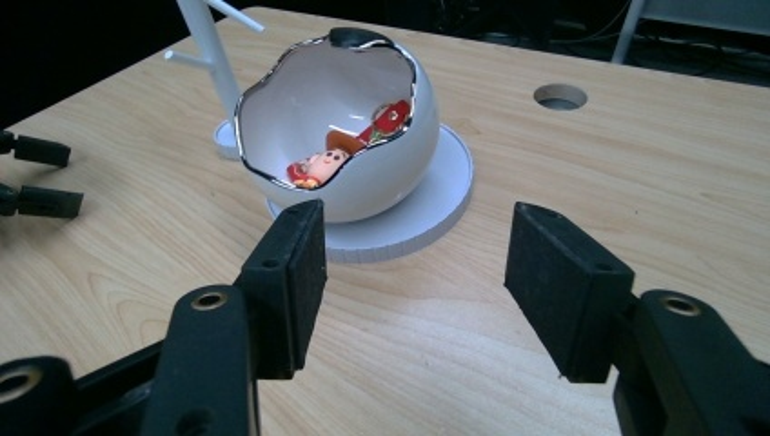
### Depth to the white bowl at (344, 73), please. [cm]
Roughly 30.2 cm.

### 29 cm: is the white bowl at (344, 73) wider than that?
No.

